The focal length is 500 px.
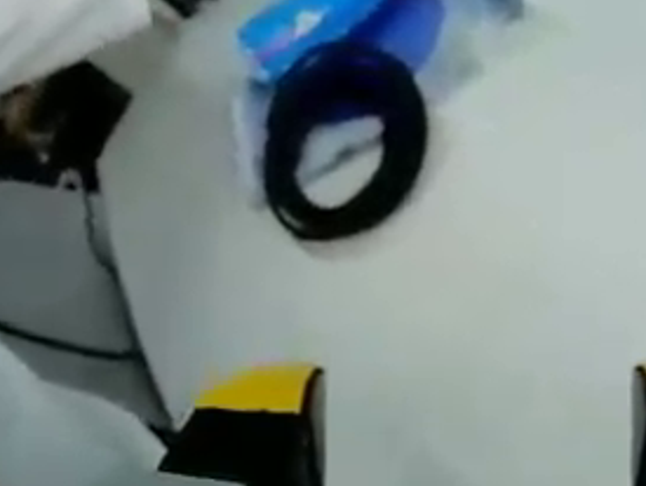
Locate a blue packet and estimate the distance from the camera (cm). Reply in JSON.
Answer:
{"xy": [318, 12], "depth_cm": 27.4}

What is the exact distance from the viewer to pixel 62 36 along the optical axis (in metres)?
0.30

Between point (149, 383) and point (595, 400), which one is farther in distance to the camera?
point (149, 383)

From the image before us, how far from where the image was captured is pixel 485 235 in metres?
0.20

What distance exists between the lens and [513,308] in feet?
0.58

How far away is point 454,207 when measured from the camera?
21.4 cm

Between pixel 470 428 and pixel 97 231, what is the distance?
495 mm

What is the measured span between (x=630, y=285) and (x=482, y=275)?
0.197ft

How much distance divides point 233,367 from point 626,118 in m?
0.24

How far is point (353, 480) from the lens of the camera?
0.20 m

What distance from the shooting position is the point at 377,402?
0.678ft

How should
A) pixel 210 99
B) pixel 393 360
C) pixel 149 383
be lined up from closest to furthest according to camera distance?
pixel 393 360, pixel 149 383, pixel 210 99

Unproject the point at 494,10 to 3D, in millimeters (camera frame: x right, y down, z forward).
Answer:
(85, -120, 226)

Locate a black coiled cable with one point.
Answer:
(348, 139)

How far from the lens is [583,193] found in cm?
17.1

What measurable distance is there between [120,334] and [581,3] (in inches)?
15.88

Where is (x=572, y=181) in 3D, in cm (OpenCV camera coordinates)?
(9.6, -2.2, 17.6)

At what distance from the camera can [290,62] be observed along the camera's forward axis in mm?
285

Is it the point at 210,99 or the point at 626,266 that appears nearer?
the point at 626,266
